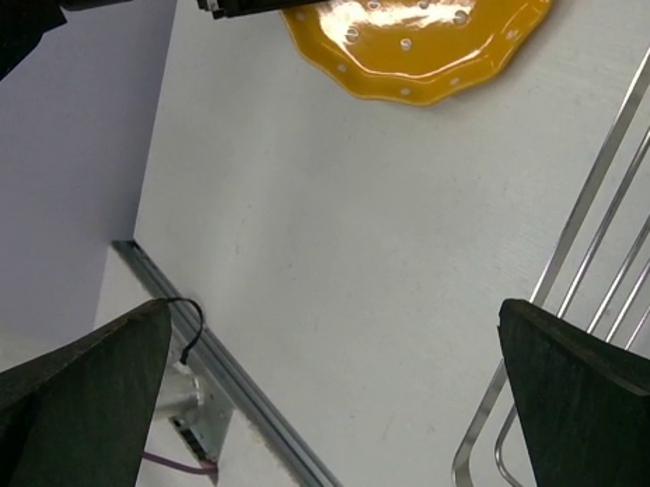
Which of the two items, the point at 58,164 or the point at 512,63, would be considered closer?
the point at 512,63

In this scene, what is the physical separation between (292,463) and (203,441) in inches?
6.43

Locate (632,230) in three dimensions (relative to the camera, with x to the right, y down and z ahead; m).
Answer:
(0.176, -0.008, 0.309)

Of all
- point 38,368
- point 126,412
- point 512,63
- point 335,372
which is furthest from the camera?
point 335,372

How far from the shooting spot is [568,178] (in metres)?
0.34

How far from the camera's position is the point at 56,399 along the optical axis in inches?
3.60

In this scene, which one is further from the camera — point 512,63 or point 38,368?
point 512,63

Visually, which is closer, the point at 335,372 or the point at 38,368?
the point at 38,368

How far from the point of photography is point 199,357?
665 millimetres

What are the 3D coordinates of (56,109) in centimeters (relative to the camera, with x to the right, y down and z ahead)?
(-35.6, -17.8, 73.0)

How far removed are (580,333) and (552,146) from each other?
0.854ft

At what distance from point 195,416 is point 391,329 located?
1.126 feet

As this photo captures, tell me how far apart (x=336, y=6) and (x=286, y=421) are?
395 mm

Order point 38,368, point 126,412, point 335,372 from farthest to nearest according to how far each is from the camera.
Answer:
point 335,372, point 126,412, point 38,368

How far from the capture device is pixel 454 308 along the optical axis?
1.322 feet

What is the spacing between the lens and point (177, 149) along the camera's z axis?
718mm

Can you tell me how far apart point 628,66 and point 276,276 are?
0.37m

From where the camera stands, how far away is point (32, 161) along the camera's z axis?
29.45 inches

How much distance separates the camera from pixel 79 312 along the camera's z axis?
2.984ft

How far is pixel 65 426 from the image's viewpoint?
9.4 cm

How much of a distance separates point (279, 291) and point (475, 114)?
274mm

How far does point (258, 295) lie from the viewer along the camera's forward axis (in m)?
0.59

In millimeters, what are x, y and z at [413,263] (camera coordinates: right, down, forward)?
(70, 16, 430)
